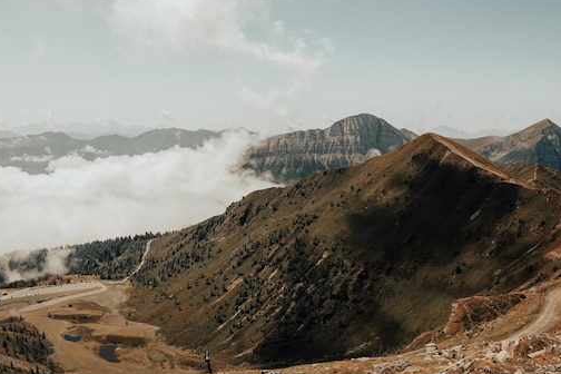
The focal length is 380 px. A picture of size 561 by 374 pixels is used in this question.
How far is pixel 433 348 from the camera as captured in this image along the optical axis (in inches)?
2858

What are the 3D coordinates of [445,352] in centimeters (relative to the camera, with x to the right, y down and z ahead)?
(3126, 3128, 7008)

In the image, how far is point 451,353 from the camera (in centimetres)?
6771

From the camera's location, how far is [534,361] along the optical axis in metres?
41.6

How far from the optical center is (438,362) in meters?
60.4

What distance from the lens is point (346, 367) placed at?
6835 cm

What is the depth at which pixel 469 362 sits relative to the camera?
44775mm

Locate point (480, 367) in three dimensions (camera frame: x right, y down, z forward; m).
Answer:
(21.55, 19.52, 39.88)

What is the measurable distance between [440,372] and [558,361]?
1234 centimetres

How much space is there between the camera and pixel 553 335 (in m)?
60.4

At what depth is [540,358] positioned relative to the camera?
41495 mm

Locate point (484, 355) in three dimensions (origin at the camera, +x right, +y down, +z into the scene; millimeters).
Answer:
(28536, 23581, 51665)

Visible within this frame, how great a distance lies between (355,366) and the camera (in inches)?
2685
